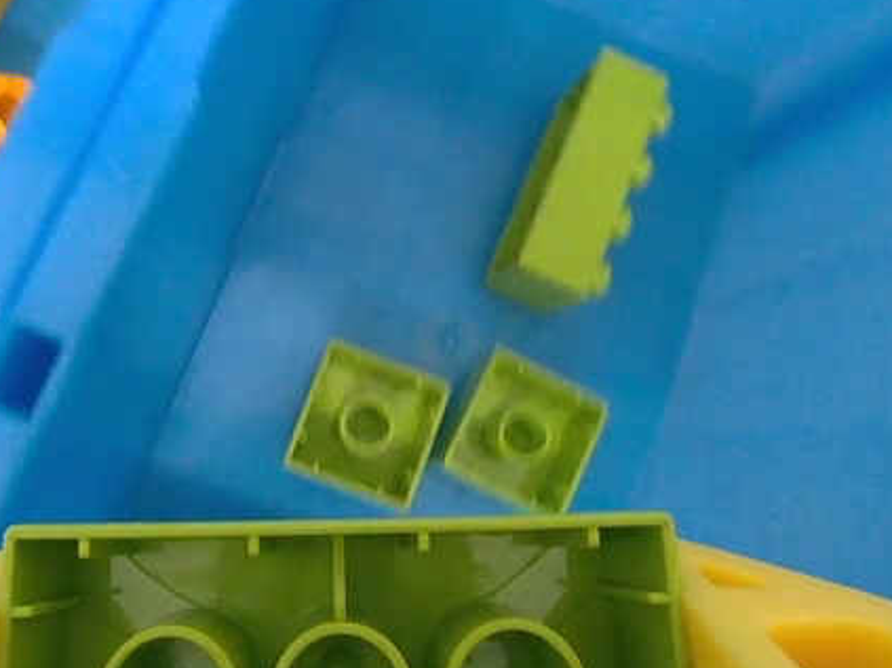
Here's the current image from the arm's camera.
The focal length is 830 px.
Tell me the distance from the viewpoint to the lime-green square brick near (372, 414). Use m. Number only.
0.200
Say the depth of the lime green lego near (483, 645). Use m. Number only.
0.080
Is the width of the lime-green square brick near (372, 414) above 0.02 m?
Yes
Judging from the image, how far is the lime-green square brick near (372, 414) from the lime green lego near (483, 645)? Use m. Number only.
0.119
